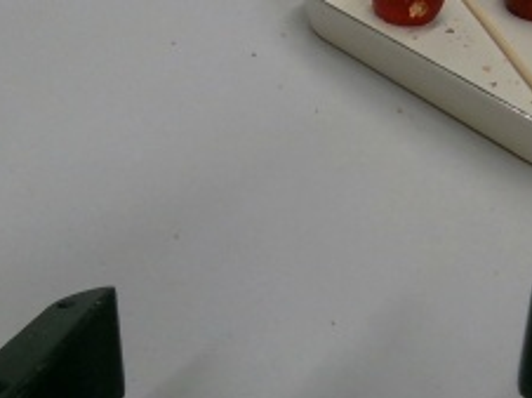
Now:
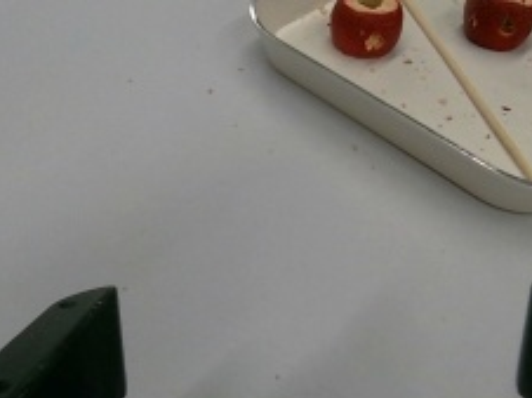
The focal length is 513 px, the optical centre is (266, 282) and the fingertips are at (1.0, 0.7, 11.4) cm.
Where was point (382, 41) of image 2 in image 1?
[426, 8]
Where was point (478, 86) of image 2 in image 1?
[521, 54]
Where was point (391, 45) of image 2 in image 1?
[434, 14]
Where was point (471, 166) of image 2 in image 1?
[522, 125]
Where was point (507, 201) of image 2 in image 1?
out of view
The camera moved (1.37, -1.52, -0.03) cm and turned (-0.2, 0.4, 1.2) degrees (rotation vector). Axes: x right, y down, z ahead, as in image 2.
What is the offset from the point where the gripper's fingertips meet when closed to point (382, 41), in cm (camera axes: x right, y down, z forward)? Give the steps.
In image 1: (426, 8)
Lens distortion: small
With the camera's turn undone = (426, 8) rotated by (0.2, -0.4, -1.2) degrees = (417, 3)
Shift in y = 3 - 41 = -38 px
Pixels from centre = 3 - 282 = -279 px
Depth = (focal length * move down - pixels from centre * move ahead) / shift = (513 * (-1.52) - (-279) * (-0.03)) / (-38) = (-779.76 - 8.37) / (-38) = -788.13 / (-38) = 20.7 cm
Right of the camera = (x - centre x) * depth / focal length = (382 - 266) * 20.7 / 513 = 4.7 cm
Down from the camera = (y - centre y) * depth / focal length = (41 - 282) * 20.7 / 513 = -9.7 cm
From the fingertips = (right, down, depth) - fingertips = (4.7, -9.7, 20.7) - (1.0, 0.7, 11.4) = (3.7, -10.4, 9.3) cm
Would the fingertips close on that exact spot? no
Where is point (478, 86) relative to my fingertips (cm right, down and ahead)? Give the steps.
In image 1: (521, 54)
Lens distortion: small
With the camera's turn undone = (521, 54) rotated by (0.2, -0.4, -1.2) degrees = (512, 47)
Shift in y = 47 - 86 = -39 px
Pixels from centre = 47 - 282 = -235 px
Depth = (focal length * move down - pixels from centre * move ahead) / shift = (513 * (-1.52) - (-235) * (-0.03)) / (-39) = (-779.76 - 7.05) / (-39) = -786.81 / (-39) = 20.2 cm
Right of the camera = (x - centre x) * depth / focal length = (478 - 266) * 20.2 / 513 = 8.3 cm
Down from the camera = (y - centre y) * depth / focal length = (86 - 282) * 20.2 / 513 = -7.7 cm
From the fingertips = (right, down, depth) - fingertips = (8.3, -7.7, 20.2) - (1.0, 0.7, 11.4) = (7.3, -8.4, 8.8) cm
Would the fingertips close on that exact spot? no
